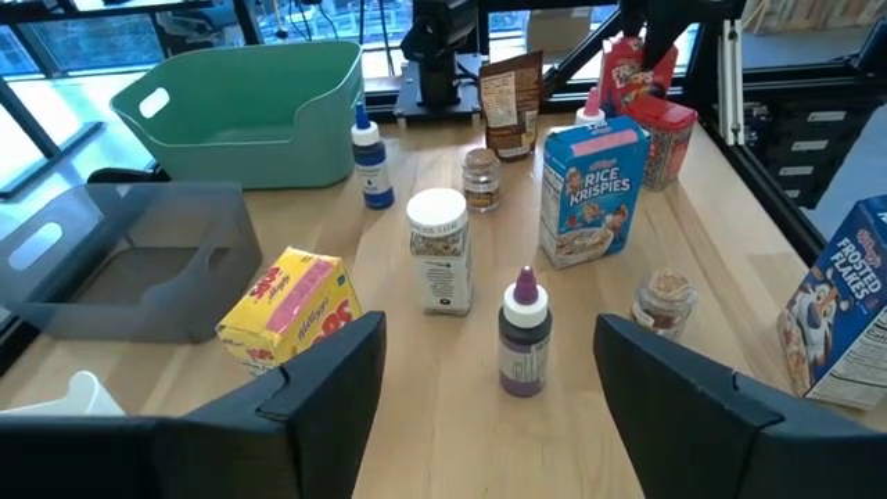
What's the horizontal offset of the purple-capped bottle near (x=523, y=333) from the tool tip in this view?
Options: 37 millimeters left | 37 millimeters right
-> 37 millimeters right
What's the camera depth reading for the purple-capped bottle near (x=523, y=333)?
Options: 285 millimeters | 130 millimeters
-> 285 millimeters
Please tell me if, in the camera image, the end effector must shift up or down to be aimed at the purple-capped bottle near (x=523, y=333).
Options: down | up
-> down
